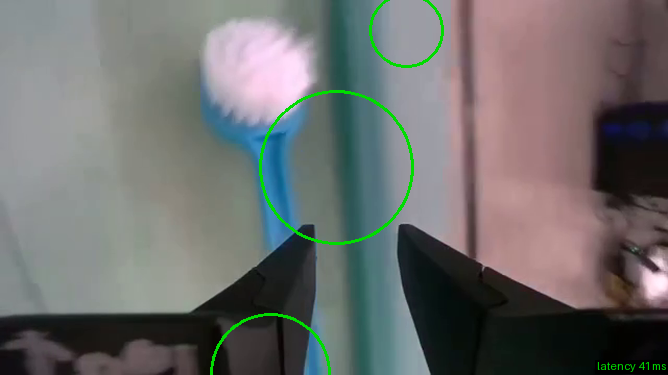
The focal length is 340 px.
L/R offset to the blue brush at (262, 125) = Left 3.6 centimeters
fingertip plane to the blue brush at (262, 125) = 2.6 centimeters
